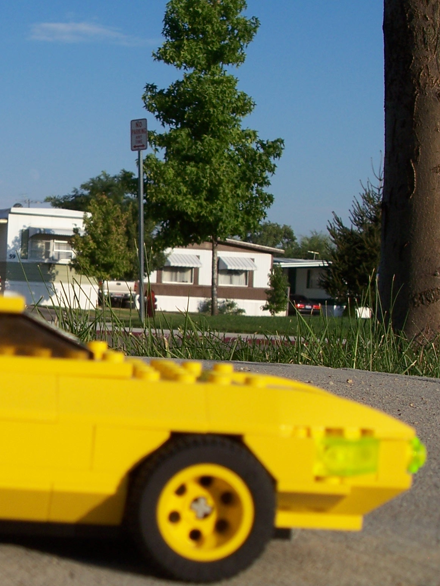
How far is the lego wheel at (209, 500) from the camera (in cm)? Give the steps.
Opposite edges: (126, 508), (274, 508)
Real size ≈ 4.8 cm
Apparent size = 274 - 126 = 148 px
Focal length ≈ 1260 px
Depth = focal length · real size / apparent size = 1260 · 4.8 / 148 = 40.9 cm
